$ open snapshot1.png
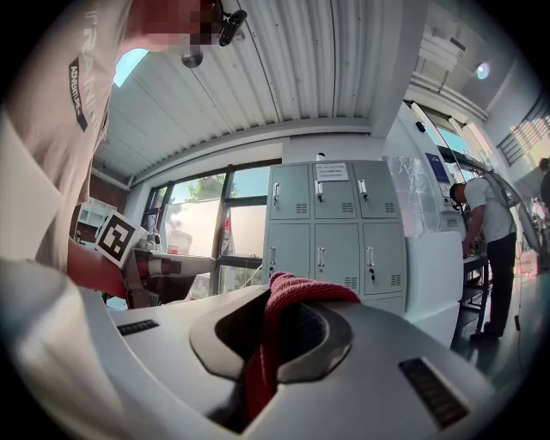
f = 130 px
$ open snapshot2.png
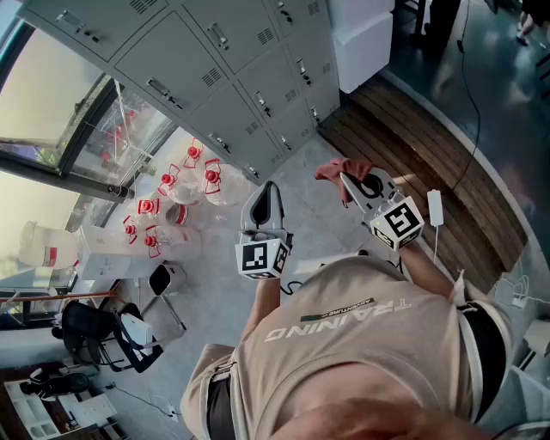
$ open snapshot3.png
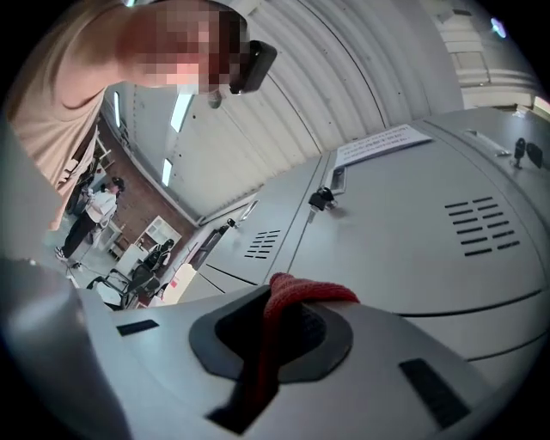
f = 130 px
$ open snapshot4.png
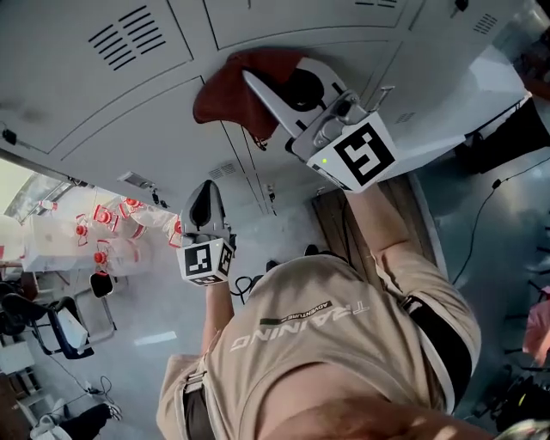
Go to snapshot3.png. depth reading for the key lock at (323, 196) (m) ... 0.17
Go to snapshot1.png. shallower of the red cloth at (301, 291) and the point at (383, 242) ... red cloth at (301, 291)
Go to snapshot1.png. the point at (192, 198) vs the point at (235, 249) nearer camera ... point at (235, 249)
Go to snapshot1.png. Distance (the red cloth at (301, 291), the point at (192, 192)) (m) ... 2.88
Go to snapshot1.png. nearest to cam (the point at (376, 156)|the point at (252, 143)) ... point at (376, 156)
